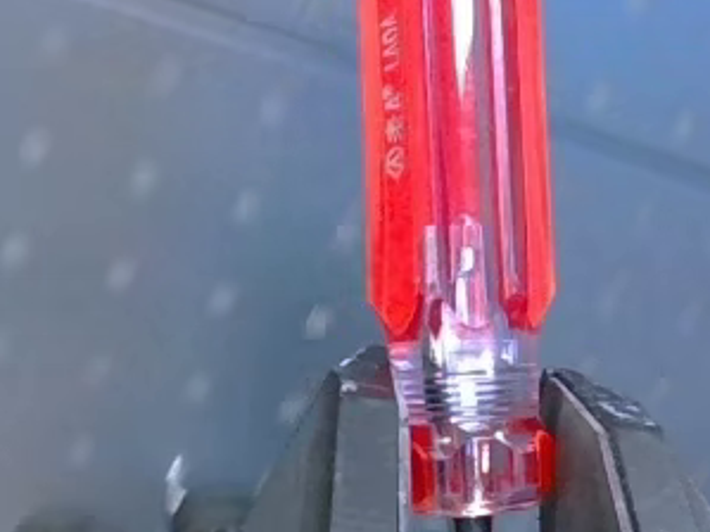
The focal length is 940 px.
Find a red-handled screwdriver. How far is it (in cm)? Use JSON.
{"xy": [454, 127], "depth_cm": 11.3}
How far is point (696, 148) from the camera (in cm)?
23.6
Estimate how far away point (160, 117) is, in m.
0.21
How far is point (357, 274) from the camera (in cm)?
23.3
